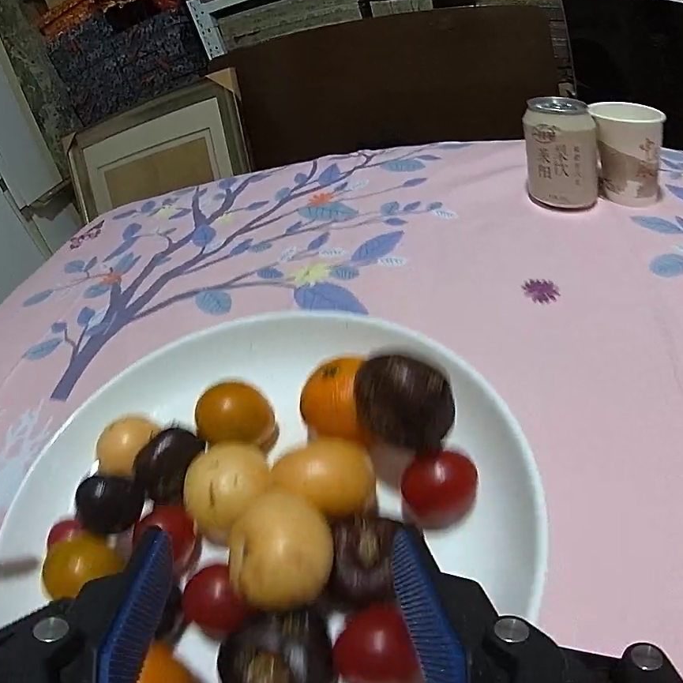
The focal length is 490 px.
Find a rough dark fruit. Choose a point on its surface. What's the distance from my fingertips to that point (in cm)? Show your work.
Where the fingertips would meet: pixel (288, 546), depth ≈ 12.9 cm
Rough dark fruit: pixel (406, 407), depth ≈ 17.6 cm
Forward = object depth - fingertip depth = 17.6 - 12.9 = 4.7 cm
Right of the fingertips ≈ 4.4 cm
Down from the fingertips ≈ -3.9 cm
Total distance = √(forward² + right² + down²) = √(4.7² + 4.4² + (-3.9)²) = 7.5 cm
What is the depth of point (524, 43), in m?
0.79
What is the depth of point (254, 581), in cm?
15.3
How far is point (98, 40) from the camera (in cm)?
114.2
